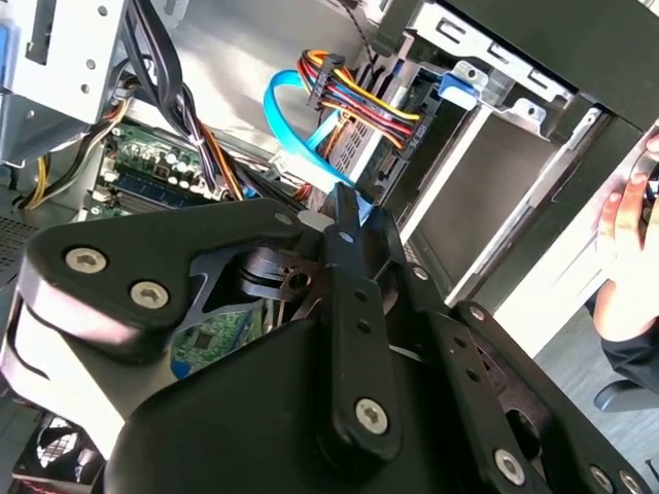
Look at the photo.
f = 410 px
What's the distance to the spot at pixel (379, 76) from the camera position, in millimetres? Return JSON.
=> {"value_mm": 235}
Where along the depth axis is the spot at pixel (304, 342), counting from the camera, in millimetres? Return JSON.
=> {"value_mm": 82}
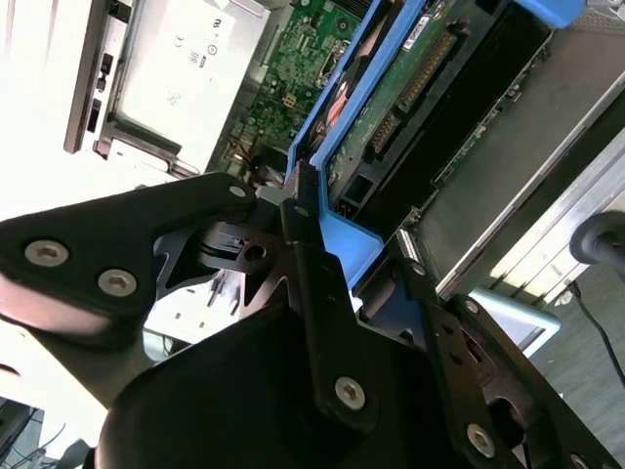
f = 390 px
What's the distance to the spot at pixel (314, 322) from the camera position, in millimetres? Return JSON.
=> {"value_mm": 75}
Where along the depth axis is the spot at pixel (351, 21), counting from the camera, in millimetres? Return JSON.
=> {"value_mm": 381}
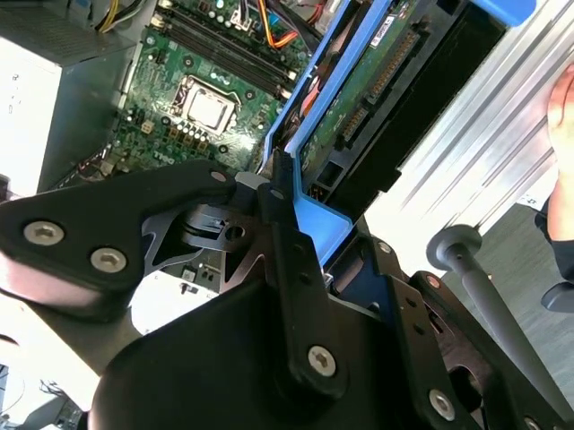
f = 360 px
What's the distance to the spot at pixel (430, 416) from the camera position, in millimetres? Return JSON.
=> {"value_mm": 64}
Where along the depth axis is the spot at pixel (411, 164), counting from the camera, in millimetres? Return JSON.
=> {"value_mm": 467}
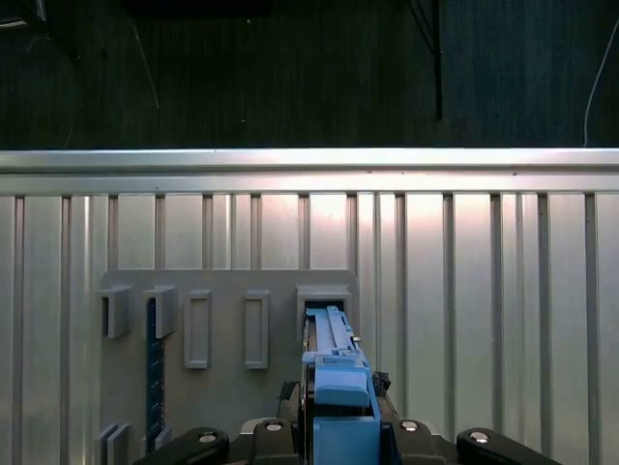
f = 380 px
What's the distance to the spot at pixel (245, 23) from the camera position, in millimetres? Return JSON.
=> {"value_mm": 1138}
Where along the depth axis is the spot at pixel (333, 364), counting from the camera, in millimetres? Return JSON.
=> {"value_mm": 135}
